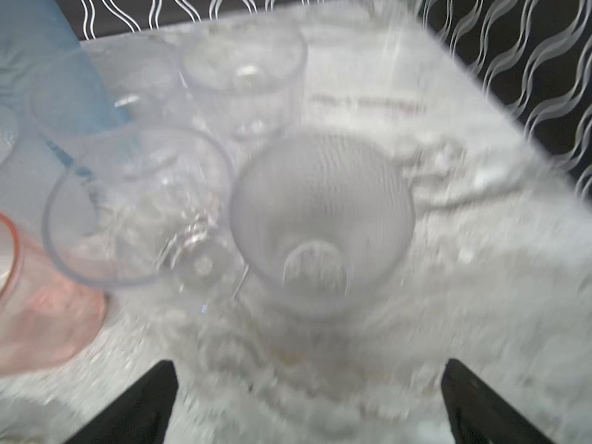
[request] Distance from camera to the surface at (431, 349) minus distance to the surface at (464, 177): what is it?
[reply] -64 mm, approximately.
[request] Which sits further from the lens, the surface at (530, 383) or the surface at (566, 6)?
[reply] The surface at (566, 6), by depth.
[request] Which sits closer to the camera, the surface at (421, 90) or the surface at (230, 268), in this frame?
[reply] Looks like the surface at (230, 268).
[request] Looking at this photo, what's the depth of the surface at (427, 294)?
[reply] Approximately 190 mm.
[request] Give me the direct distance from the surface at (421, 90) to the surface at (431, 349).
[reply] Around 251 mm, point to point.
